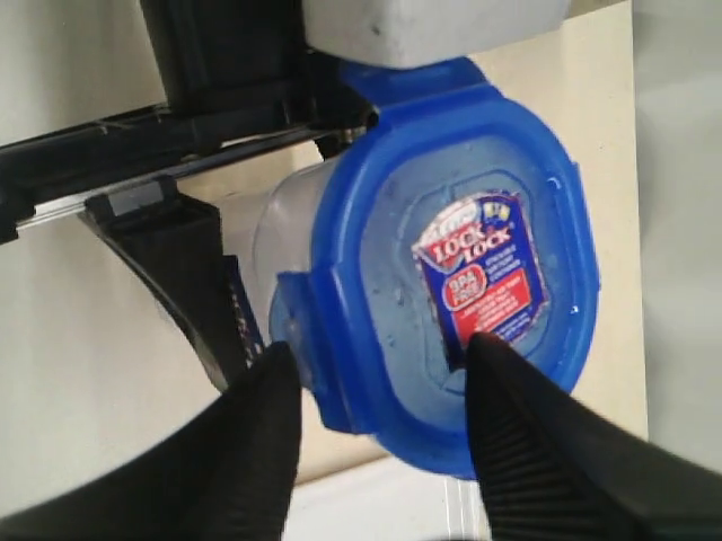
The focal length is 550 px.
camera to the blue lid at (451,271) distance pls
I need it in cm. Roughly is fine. 12cm.
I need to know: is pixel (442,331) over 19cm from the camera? no
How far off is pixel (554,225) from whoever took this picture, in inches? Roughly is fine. About 5in.
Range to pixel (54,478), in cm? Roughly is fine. 22cm.
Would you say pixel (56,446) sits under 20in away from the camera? yes
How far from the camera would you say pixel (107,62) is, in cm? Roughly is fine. 21cm.
